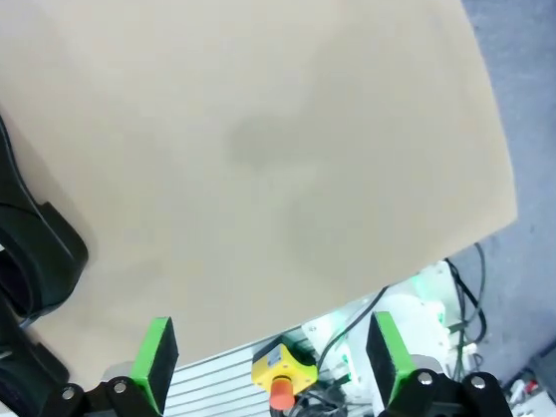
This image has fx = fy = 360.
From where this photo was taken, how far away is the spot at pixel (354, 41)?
254 mm
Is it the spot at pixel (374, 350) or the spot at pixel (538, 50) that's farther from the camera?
The spot at pixel (538, 50)
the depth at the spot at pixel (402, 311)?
493 mm
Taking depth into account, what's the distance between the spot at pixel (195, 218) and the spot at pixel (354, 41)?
199 mm
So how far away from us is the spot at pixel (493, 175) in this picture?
304 mm
